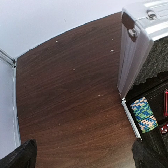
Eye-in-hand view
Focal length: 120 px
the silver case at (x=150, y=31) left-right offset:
Right: 3.7 centimetres
